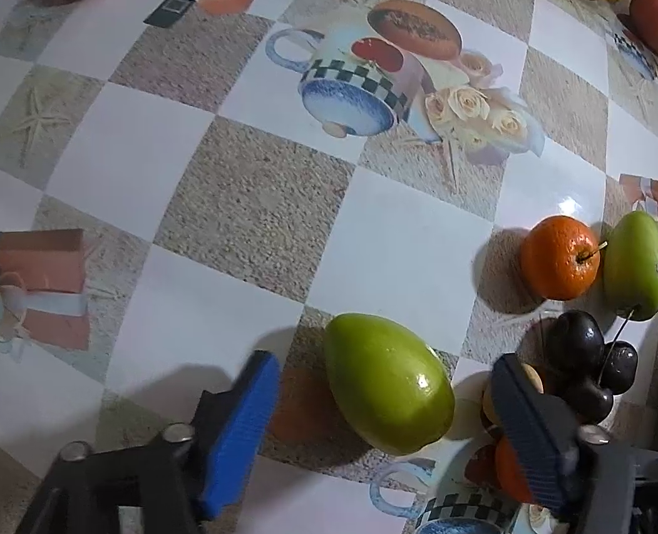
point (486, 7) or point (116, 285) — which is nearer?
point (116, 285)

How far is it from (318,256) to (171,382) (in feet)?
0.252

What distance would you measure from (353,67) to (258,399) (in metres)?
0.149

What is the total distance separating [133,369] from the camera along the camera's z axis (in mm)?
134

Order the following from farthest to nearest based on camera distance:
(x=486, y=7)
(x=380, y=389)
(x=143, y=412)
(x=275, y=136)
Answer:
(x=486, y=7), (x=275, y=136), (x=143, y=412), (x=380, y=389)

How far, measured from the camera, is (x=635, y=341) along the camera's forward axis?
16.0cm

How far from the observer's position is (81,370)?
13.1 centimetres

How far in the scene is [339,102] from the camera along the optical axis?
6.38 inches

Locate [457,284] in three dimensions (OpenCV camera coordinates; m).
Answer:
(0.054, 0.007, 0.155)

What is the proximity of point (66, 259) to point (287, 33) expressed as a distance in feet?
0.482

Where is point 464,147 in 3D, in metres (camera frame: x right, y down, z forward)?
(0.062, -0.056, 0.165)

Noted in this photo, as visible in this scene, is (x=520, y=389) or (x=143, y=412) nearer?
(x=520, y=389)

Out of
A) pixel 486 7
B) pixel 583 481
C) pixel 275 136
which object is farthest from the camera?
pixel 486 7

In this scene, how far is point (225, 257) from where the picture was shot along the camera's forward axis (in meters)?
0.146

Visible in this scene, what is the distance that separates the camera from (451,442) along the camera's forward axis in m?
0.142

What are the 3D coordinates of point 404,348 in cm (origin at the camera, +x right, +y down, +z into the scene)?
(2.3, 2.6, 11.6)

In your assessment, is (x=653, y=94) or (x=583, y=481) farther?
(x=653, y=94)

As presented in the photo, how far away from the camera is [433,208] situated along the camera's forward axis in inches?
6.25

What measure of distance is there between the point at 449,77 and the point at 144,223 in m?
0.159

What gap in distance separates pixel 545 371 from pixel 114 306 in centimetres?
18.9

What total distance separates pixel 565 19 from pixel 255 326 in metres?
0.276

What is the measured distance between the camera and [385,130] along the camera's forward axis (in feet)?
0.532

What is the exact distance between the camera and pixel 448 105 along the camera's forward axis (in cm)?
16.7
